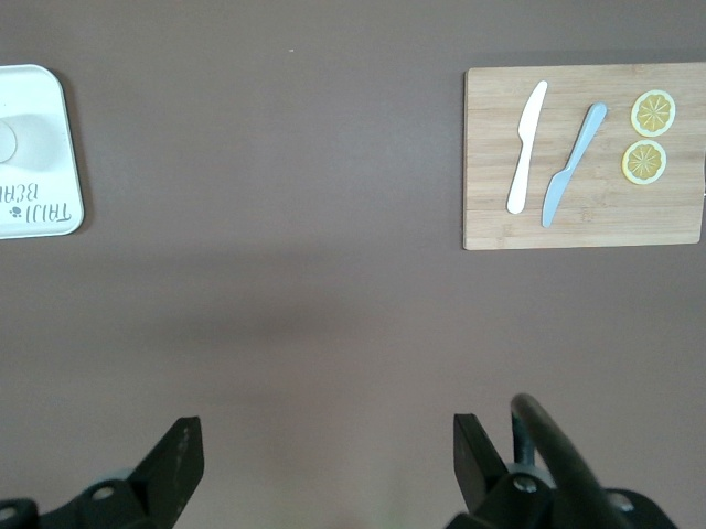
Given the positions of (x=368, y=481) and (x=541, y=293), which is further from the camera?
(x=368, y=481)

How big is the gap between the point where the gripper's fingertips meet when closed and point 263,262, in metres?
0.458

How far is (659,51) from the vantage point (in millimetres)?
558

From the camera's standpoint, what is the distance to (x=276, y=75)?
22.02 inches

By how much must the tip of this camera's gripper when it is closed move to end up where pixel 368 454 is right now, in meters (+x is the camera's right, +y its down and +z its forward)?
(0.031, 0.230, 0.489)

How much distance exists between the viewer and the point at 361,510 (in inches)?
26.36

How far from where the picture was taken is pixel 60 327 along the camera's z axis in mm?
613

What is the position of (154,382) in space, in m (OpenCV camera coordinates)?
(-0.298, 0.173, 0.629)

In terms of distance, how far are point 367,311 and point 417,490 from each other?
0.303m

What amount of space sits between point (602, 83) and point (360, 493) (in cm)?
68.6

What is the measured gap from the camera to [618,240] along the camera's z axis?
595mm

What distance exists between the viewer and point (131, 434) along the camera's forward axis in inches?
25.28

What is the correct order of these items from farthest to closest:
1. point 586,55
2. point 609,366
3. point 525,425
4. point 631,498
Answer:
point 609,366 > point 586,55 > point 525,425 > point 631,498

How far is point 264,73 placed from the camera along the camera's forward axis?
559 mm

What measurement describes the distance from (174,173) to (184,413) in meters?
0.353

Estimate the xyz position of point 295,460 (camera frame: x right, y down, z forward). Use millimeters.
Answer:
(-93, 298, 653)

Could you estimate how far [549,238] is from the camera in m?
0.594

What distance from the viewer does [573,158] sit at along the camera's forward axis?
0.572m

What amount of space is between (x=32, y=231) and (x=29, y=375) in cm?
21.6

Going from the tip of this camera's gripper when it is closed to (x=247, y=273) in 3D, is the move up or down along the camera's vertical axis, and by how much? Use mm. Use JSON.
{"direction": "up", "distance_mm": 49}

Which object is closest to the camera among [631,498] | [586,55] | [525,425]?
[631,498]

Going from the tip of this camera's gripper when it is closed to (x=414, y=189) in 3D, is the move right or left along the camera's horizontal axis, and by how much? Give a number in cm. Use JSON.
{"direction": "right", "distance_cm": 9.1}

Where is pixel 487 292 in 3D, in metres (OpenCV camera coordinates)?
(0.188, 0.038, 0.612)

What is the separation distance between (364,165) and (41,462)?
0.663 m

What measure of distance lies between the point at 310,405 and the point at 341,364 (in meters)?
0.080

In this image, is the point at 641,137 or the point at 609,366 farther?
the point at 609,366
